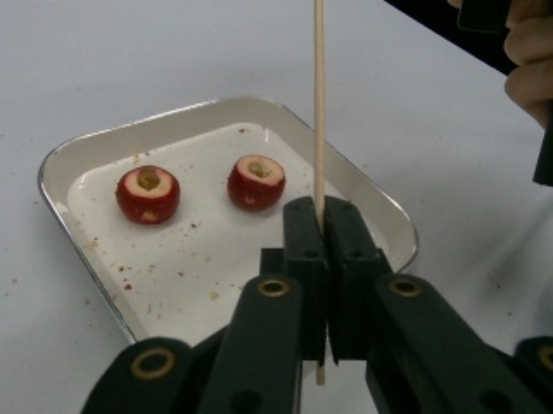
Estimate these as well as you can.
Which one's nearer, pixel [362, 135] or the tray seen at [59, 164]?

The tray seen at [59, 164]

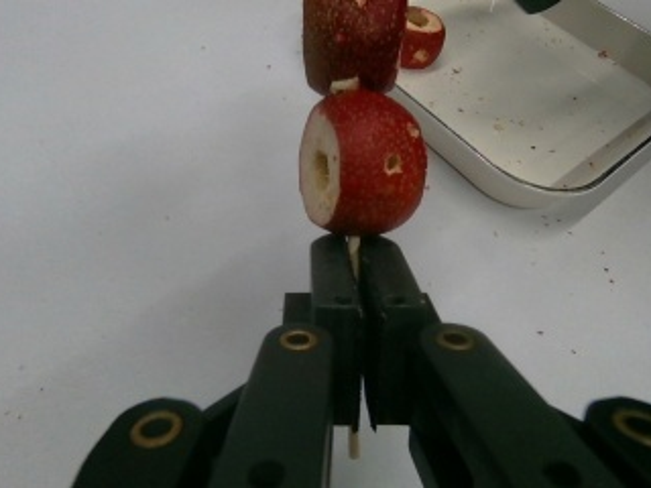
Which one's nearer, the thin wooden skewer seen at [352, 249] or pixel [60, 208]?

The thin wooden skewer seen at [352, 249]

